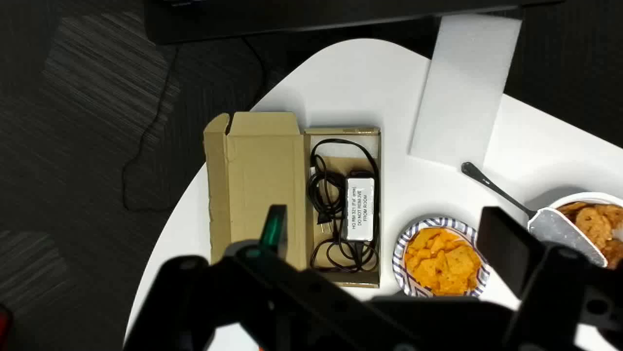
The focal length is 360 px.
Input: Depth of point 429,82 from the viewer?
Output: approx. 565 mm
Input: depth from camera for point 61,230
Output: approx. 1780 mm
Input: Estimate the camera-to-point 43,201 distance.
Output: approx. 1782 mm
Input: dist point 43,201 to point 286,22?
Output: approx. 1850 mm
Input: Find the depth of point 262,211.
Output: approx. 590 mm
